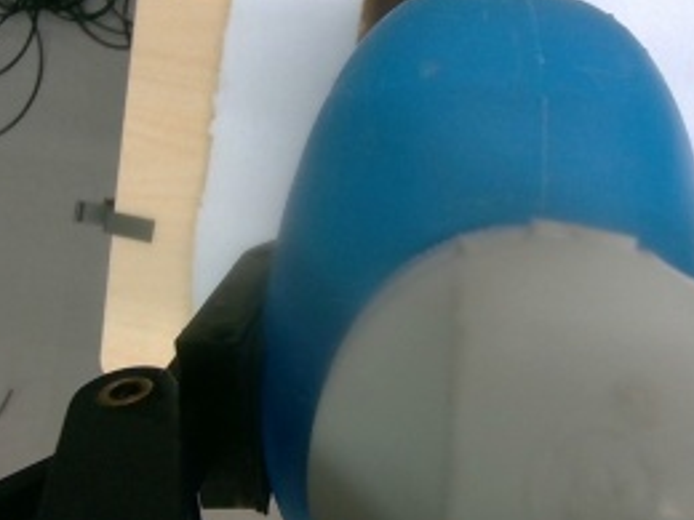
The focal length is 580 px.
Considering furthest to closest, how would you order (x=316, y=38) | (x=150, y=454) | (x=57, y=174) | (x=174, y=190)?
(x=57, y=174) > (x=174, y=190) > (x=316, y=38) > (x=150, y=454)

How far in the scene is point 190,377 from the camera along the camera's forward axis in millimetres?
87

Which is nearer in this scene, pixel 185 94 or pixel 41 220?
pixel 185 94

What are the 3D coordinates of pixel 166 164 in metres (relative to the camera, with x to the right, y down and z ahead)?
(-0.163, -0.088, 0.544)

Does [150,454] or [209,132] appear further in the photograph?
[209,132]

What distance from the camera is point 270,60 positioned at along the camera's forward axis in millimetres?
511

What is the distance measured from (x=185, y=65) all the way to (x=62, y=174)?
0.796m

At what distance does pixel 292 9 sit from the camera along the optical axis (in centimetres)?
50.4

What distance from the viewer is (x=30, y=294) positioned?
1244 mm

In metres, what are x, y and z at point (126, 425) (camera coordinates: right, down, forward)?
(-0.027, 0.021, 0.077)

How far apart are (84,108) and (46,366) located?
533mm

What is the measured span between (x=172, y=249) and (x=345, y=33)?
252 millimetres

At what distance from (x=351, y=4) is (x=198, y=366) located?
1.572 feet

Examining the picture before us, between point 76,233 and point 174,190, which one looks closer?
point 174,190

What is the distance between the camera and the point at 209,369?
0.086m

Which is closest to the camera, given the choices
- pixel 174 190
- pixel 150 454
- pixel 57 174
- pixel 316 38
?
pixel 150 454

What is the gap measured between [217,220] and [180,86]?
0.125m

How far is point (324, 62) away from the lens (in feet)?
1.665

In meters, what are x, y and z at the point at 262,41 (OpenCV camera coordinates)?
(-0.072, -0.192, 0.510)

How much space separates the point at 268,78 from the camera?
51.3 centimetres

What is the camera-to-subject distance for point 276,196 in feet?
1.726

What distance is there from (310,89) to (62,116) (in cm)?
87.1

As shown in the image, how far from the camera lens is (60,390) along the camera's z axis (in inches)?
49.74
